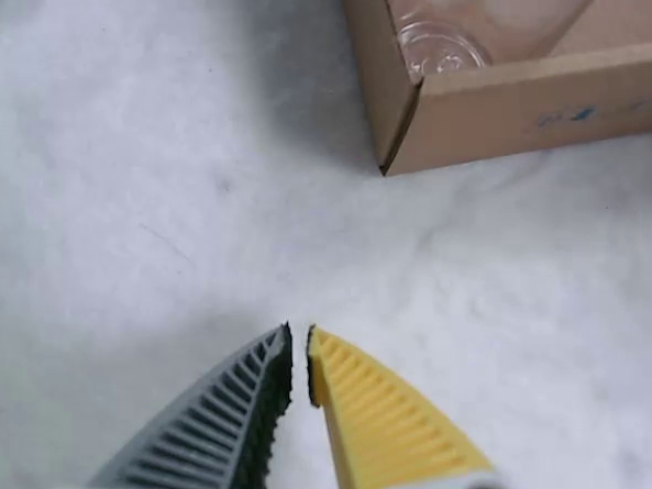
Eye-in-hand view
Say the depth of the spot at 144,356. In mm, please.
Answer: 142
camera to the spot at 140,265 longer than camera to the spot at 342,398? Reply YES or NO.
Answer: YES
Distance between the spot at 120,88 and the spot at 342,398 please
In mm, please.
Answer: 119
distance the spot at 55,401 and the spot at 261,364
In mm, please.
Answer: 70
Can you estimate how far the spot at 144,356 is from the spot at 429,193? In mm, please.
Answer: 98
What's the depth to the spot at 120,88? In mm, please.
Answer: 157
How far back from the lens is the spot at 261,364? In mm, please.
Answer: 109
